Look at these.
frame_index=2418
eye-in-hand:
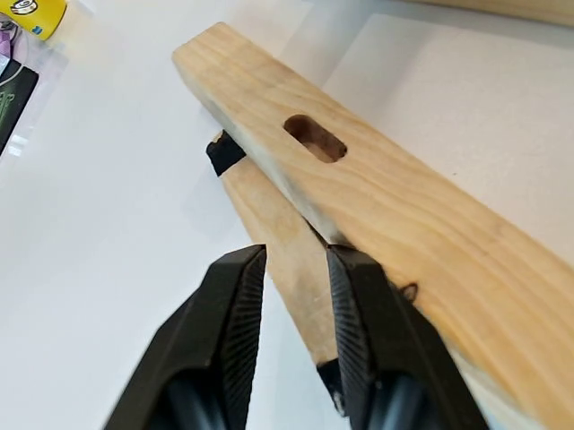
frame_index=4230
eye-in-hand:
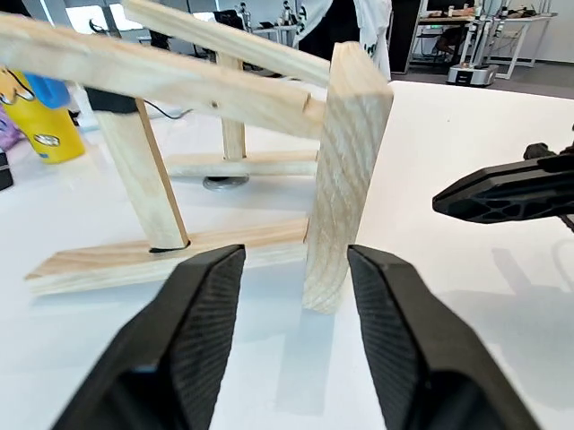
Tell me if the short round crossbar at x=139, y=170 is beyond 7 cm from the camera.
yes
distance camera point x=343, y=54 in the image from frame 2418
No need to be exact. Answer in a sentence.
Its depth is about 14 cm.
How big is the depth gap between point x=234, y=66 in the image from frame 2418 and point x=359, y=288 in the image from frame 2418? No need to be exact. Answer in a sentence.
Point x=234, y=66 in the image from frame 2418 sits 7 cm further back.
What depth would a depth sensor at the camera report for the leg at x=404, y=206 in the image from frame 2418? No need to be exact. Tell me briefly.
9 cm, roughly.
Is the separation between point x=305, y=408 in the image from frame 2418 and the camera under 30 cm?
yes
